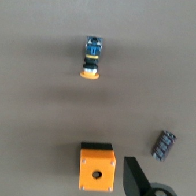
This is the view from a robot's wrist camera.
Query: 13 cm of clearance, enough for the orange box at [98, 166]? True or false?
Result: true
